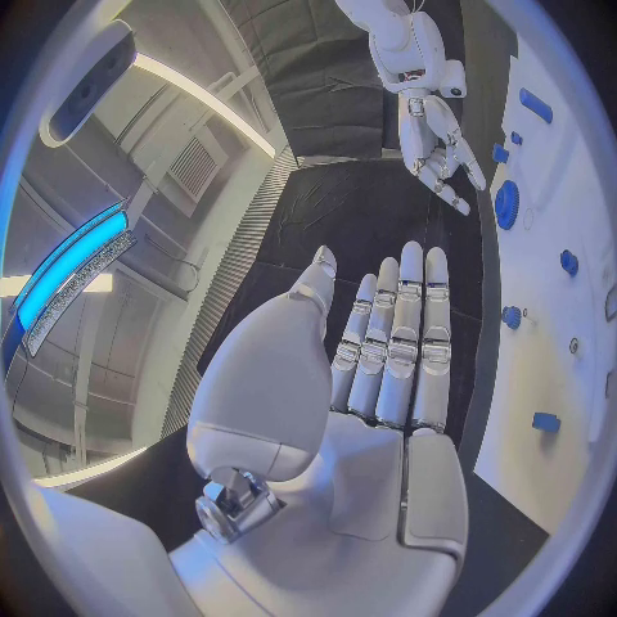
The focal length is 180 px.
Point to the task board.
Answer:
[566,193]

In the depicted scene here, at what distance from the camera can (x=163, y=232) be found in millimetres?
1404

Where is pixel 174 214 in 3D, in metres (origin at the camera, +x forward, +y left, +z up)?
(1.436, 1.500, 0.849)

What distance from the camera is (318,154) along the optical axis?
3.807 feet

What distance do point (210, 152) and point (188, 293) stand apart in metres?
1.25

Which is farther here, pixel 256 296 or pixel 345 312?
pixel 256 296

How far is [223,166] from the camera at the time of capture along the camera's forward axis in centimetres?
169.9

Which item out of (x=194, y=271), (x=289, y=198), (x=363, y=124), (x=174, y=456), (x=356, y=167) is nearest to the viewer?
(x=174, y=456)

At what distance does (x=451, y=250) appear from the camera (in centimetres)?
61.0

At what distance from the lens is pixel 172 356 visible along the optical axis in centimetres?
130.4

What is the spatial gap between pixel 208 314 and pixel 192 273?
556 mm

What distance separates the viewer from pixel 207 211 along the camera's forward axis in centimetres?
164.8

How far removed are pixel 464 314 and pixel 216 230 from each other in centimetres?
202.1

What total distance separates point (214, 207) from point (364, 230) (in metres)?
1.72

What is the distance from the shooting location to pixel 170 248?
150.7cm

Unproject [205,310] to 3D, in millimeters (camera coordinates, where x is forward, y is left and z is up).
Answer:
(1320, 910, 4)

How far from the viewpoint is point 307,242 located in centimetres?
100.7
